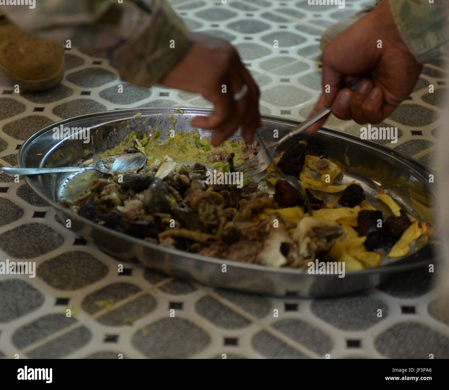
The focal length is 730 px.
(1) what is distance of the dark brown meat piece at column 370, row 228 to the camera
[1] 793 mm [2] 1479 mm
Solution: 1
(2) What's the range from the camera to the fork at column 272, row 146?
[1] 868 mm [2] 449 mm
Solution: 1
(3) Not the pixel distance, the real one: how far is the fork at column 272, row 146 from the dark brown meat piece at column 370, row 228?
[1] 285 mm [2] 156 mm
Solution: 2
